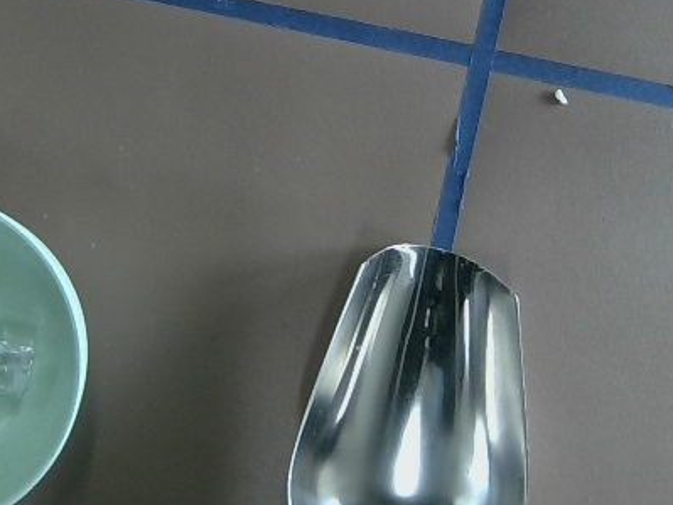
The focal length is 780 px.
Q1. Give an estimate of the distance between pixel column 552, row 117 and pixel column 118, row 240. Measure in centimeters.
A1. They're about 20.6 cm apart.

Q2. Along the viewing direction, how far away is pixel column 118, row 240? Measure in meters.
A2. Around 0.354 m.

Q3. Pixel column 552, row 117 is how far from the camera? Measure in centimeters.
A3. It's 35.7 cm away.

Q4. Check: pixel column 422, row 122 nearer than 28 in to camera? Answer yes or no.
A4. Yes.

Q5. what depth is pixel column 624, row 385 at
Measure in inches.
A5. 14.4 in.

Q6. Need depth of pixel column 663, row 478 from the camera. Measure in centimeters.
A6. I'd estimate 37.0 cm.

